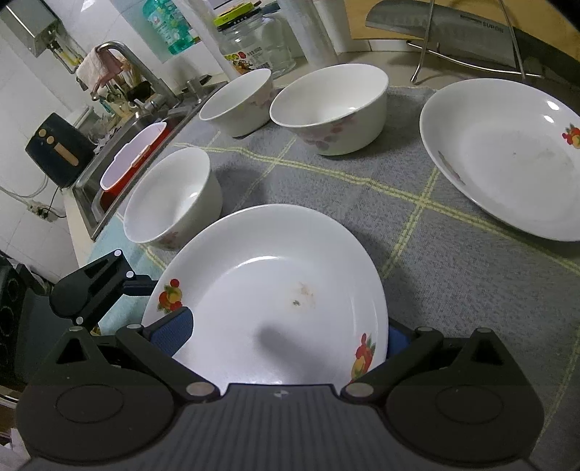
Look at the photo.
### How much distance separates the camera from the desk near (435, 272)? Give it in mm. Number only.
146

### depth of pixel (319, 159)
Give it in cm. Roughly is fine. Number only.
24

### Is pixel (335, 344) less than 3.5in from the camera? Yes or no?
no

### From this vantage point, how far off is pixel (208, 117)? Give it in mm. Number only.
309

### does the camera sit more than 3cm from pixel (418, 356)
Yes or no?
yes

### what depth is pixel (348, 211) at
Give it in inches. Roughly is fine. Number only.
8

